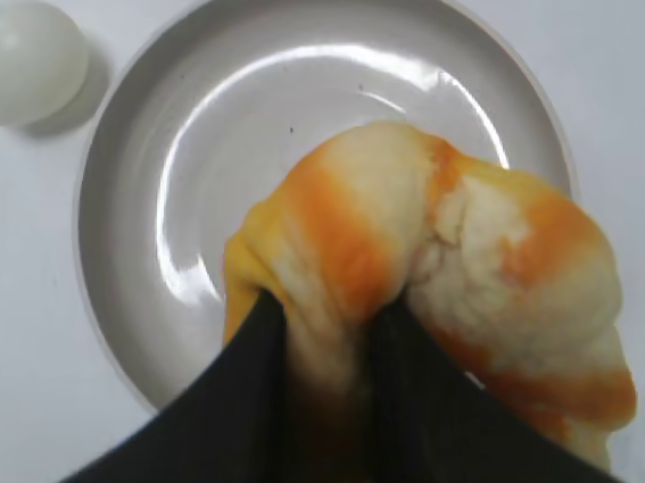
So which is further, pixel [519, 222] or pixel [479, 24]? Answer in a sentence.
Checking pixel [519, 222] against pixel [479, 24], the farther from the camera turns out to be pixel [479, 24].
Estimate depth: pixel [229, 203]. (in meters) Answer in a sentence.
The scene depth at pixel [229, 203] is 0.236 metres.
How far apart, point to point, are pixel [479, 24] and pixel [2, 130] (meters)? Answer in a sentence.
The 3D distance between pixel [479, 24] and pixel [2, 130] comes to 0.221 metres.
